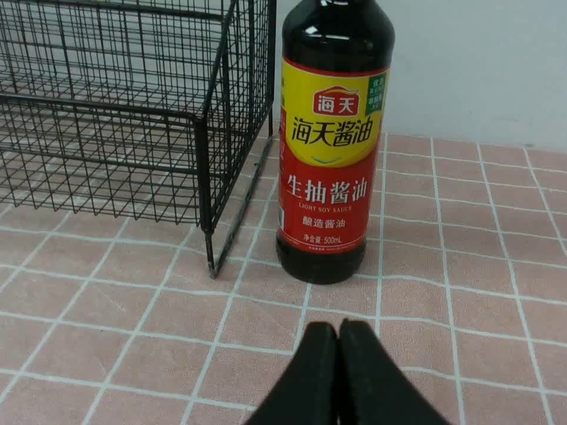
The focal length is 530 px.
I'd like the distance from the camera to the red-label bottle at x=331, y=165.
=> 0.319 m
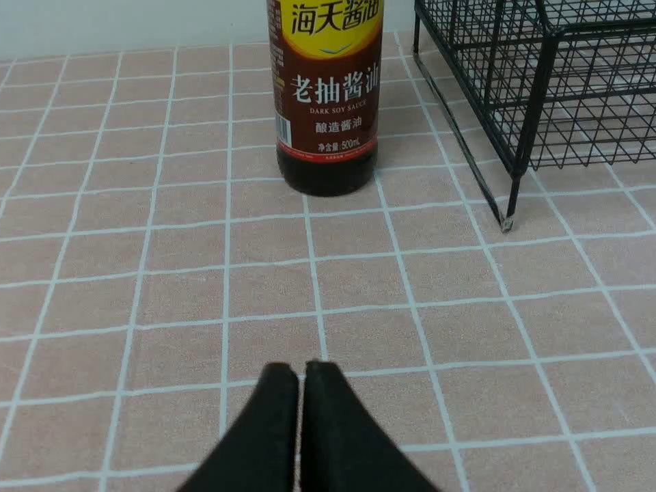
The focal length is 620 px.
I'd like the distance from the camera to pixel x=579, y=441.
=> 0.277 m
